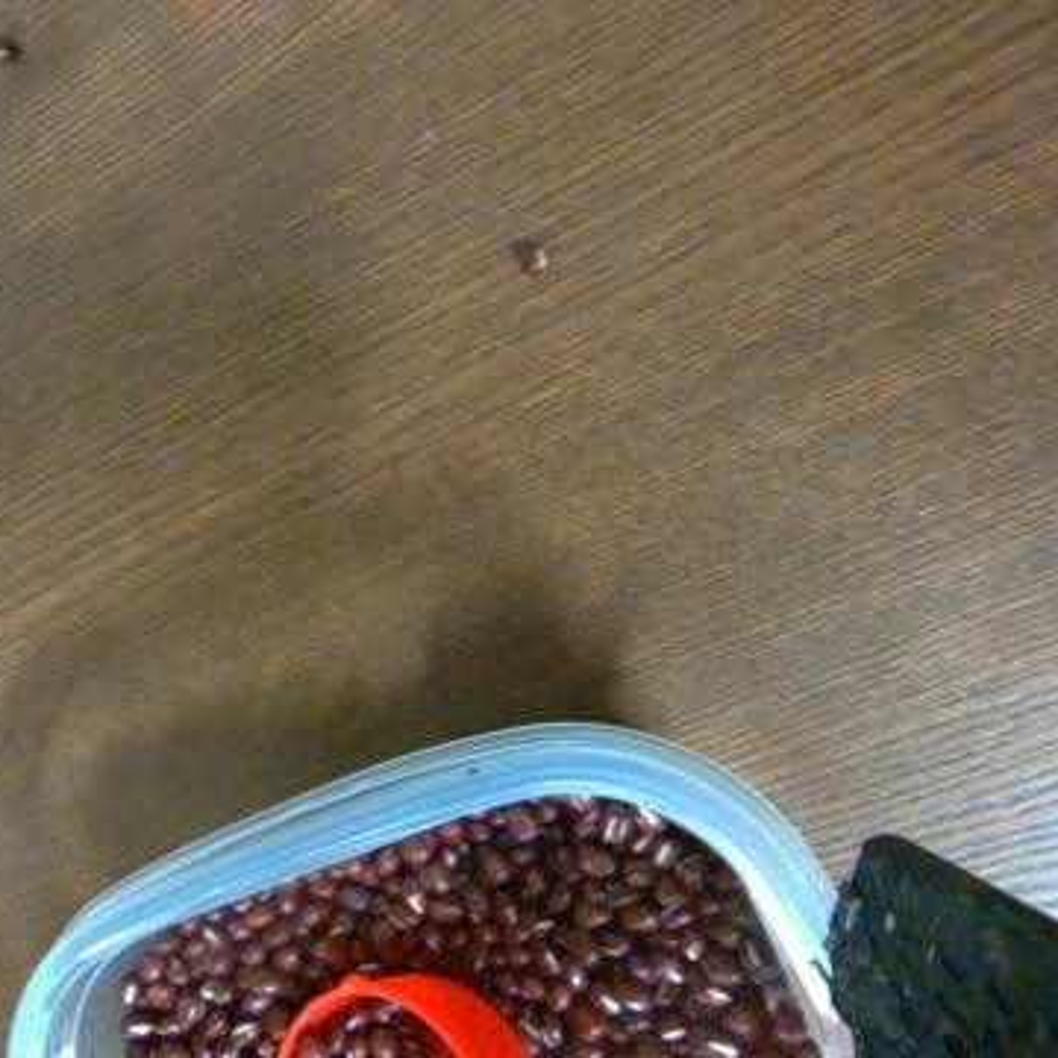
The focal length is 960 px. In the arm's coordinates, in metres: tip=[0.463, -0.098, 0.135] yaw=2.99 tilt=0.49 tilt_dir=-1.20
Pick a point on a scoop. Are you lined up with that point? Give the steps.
Scoop: at (433, 1003)
Going straight down, the gripper lands at: (503, 726)
Gap right in the picture ≈ -0.017 m
Gap up in the picture ≈ -0.062 m
Picture right, in the arm's axes = (cos(yaw), sin(yaw)) = (cos(2.99), sin(2.99)) = (-0.989, 0.151)
Picture up, in the arm's axes = (-sin(yaw), cos(yaw)) = (-0.151, -0.989)
Move = gap right × picture right + gap up × picture up = -0.017 × (-0.989, 0.151) + (-0.062) × (-0.151, -0.989) = (0.026, 0.059) m
Target = tip + move = (0.463, -0.098) + (0.026, 0.059) = (0.489, -0.039) m
Distance to move = √(0.026² + 0.059²) = 0.064 m
Lined up (within 0.02 m)? 0.064 ≥ 0.02, so no
